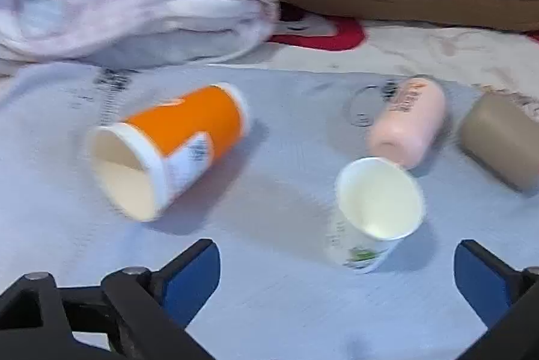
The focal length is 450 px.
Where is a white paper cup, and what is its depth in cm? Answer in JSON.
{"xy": [378, 206], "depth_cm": 32.9}
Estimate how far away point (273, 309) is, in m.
0.327
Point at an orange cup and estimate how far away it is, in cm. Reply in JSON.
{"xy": [145, 159], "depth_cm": 30.0}
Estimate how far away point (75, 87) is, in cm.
42.5
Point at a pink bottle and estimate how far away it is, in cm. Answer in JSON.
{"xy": [405, 130], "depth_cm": 42.9}
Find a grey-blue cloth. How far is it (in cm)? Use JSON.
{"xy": [21, 203], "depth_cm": 32.2}
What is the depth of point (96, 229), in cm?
32.9
